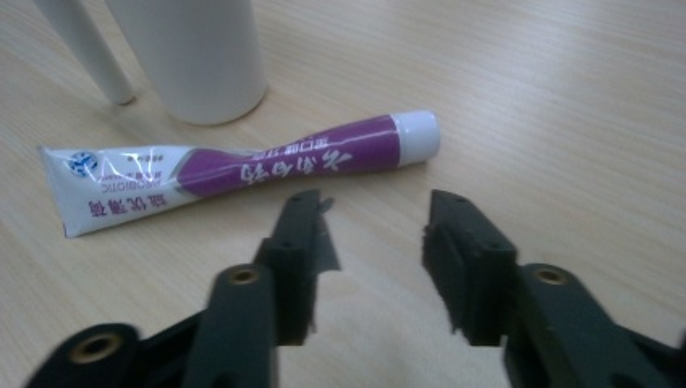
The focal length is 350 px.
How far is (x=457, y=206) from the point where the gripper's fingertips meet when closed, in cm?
3.0

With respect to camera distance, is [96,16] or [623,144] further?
[96,16]

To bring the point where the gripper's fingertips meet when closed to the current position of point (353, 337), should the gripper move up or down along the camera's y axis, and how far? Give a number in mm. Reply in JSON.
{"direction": "down", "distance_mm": 54}

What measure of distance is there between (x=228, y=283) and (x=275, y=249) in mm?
11

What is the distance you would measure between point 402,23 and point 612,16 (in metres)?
0.17

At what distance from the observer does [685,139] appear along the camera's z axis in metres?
0.21

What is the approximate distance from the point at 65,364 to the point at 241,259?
0.12 metres

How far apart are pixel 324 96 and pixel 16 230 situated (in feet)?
0.63

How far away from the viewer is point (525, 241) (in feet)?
0.56

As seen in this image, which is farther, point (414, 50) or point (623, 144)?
point (414, 50)

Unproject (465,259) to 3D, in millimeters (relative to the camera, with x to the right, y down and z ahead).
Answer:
(27, 14, 77)

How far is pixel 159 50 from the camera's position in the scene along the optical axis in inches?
7.30

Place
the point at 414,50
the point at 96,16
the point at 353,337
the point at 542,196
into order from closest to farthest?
the point at 353,337, the point at 542,196, the point at 414,50, the point at 96,16

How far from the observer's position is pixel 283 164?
0.557 ft

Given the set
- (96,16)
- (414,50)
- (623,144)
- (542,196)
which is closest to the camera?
(542,196)

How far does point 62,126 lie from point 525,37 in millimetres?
345

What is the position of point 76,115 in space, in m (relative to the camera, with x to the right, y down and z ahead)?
(-0.183, -0.054, 0.241)

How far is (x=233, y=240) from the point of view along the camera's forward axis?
177mm

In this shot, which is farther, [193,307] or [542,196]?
[542,196]

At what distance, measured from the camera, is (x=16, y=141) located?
22.7 cm

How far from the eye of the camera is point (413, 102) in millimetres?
234

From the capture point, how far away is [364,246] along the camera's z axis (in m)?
0.17

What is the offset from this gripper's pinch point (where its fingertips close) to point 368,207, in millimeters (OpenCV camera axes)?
(5, 1, 73)

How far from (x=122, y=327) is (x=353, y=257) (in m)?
0.12

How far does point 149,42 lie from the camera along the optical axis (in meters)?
0.18

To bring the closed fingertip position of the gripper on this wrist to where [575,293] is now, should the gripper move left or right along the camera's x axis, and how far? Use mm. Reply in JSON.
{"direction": "right", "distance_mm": 33}

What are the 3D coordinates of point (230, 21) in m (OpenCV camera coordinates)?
(-0.059, -0.091, 0.185)
